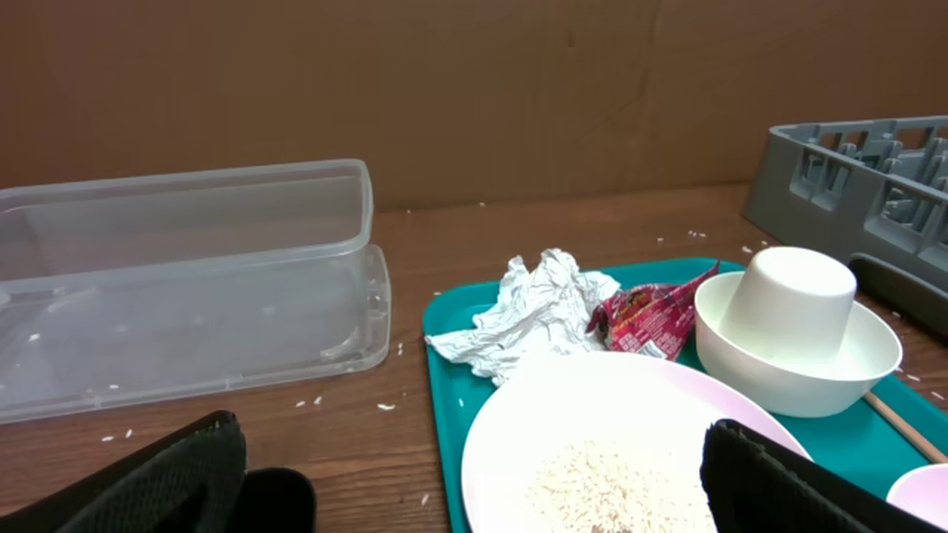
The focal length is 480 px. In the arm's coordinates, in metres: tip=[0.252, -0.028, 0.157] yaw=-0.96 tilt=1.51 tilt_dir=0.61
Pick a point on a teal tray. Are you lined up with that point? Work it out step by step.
Teal tray: pixel (850, 441)
Spot straight below the gripper: below the picture
Gap right in the picture ≈ 0.230 m
Gap up in the picture ≈ 0.135 m
Picture right, in the arm's axes = (cos(yaw), sin(yaw)) = (cos(-0.96), sin(-0.96)) = (0.574, -0.819)
Picture up, in the arm's axes = (-sin(yaw), cos(yaw)) = (0.819, 0.574)
Move = gap right × picture right + gap up × picture up = 0.230 × (0.574, -0.819) + 0.135 × (0.819, 0.574) = (0.243, -0.111) m
Goal = tip + move = (0.252, -0.028) + (0.243, -0.111) = (0.495, -0.139) m
Length of the move = √(0.243² + (-0.111)²) = 0.267 m
Lined up (within 0.02 m)? 0.267 ≥ 0.02, so no
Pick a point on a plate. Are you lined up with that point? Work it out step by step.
Plate: pixel (600, 394)
Spot straight below the gripper: below the picture
Gap right in the picture ≈ 0.084 m
Gap up in the picture ≈ 0.173 m
Picture right, in the arm's axes = (cos(yaw), sin(yaw)) = (cos(-0.96), sin(-0.96)) = (0.574, -0.819)
Picture up, in the arm's axes = (-sin(yaw), cos(yaw)) = (0.819, 0.574)
Move = gap right × picture right + gap up × picture up = 0.084 × (0.574, -0.819) + 0.173 × (0.819, 0.574) = (0.190, 0.031) m
Goal = tip + move = (0.252, -0.028) + (0.190, 0.031) = (0.442, 0.003) m
Length of the move = √(0.190² + 0.031²) = 0.193 m
Lined up (within 0.02 m)? 0.193 ≥ 0.02, so no
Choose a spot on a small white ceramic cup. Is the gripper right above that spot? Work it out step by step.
Small white ceramic cup: pixel (785, 319)
Spot straight below the gripper: below the picture
Gap right in the picture ≈ 0.191 m
Gap up in the picture ≈ 0.175 m
Picture right, in the arm's axes = (cos(yaw), sin(yaw)) = (cos(-0.96), sin(-0.96)) = (0.574, -0.819)
Picture up, in the arm's axes = (-sin(yaw), cos(yaw)) = (0.819, 0.574)
Move = gap right × picture right + gap up × picture up = 0.191 × (0.574, -0.819) + 0.175 × (0.819, 0.574) = (0.253, -0.056) m
Goal = tip + move = (0.252, -0.028) + (0.253, -0.056) = (0.505, -0.084) m
Length of the move = √(0.253² + (-0.056)²) = 0.259 m
Lined up (within 0.02 m)? 0.259 ≥ 0.02, so no
